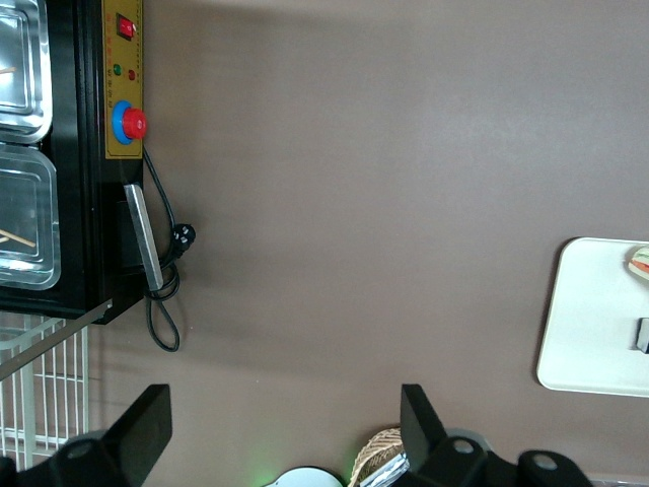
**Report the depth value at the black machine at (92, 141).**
about 45.9 cm

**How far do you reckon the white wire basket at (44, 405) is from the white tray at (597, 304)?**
about 93.3 cm

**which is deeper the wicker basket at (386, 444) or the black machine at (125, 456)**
the wicker basket

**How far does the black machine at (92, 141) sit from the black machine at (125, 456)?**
about 45.6 cm

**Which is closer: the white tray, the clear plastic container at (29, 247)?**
the clear plastic container

